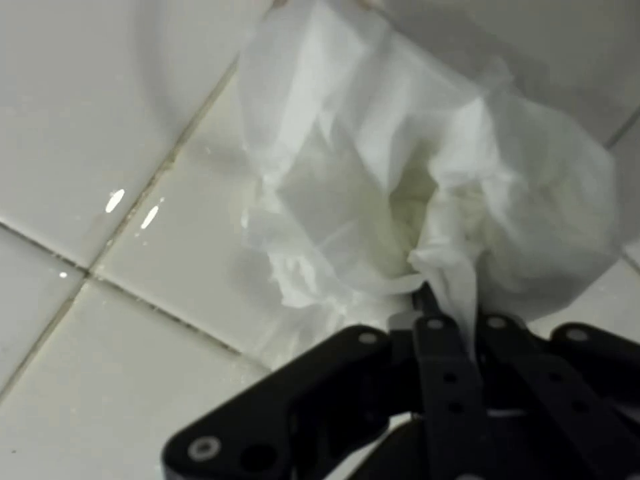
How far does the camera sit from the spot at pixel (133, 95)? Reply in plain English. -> Maybe 13.8 centimeters.
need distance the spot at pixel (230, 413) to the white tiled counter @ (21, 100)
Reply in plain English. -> Roughly 10.2 centimeters in a straight line.
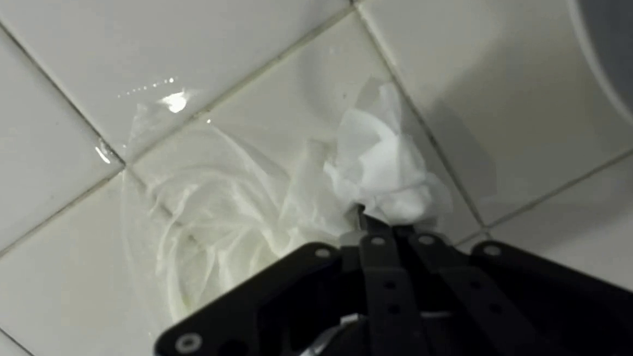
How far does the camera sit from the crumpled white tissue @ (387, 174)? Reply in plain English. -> Maybe 14.4 centimeters.
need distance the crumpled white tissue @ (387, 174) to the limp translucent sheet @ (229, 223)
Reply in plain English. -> Roughly 7.5 centimeters in a straight line.
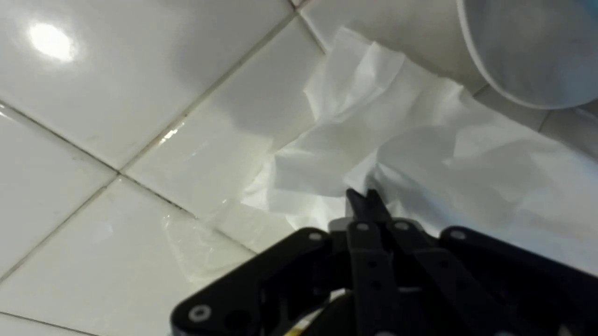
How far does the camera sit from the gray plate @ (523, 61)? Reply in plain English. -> Maybe 18.4 centimeters.
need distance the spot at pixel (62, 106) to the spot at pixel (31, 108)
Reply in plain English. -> Roughly 1.1 centimeters in a straight line.
